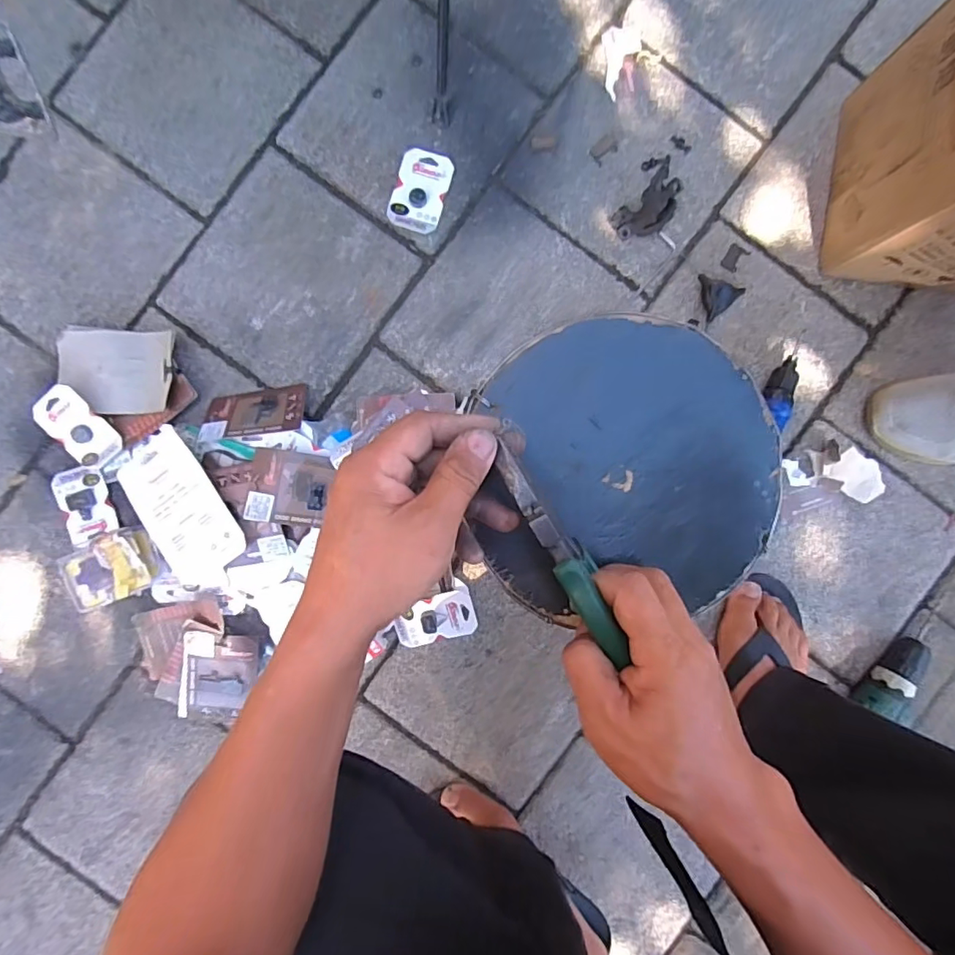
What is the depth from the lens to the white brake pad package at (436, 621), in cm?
66.1
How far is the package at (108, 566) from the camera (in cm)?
64.7
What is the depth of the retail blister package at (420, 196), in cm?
66.5
